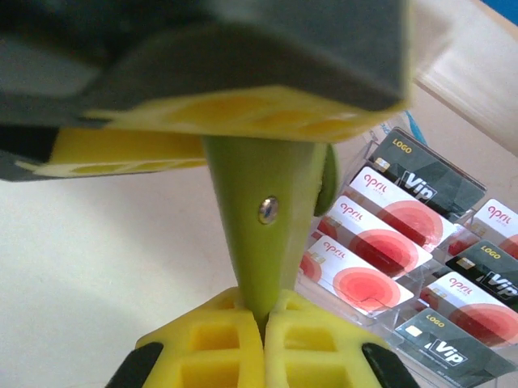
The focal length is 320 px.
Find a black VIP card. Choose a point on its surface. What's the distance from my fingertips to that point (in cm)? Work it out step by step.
Where the fingertips would meet: at (261, 307), depth ≈ 9.4 cm
Black VIP card: at (405, 161), depth ≈ 24.3 cm
Forward = object depth - fingertip depth = 24.3 - 9.4 = 14.9 cm
Right of the fingertips ≈ 11.2 cm
Down from the fingertips ≈ -5.9 cm
Distance = √(forward² + right² + down²) = √(14.9² + 11.2² + (-5.9)²) = 19.6 cm
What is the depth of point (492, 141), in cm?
51.1
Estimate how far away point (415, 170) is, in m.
0.244
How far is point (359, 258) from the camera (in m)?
0.246
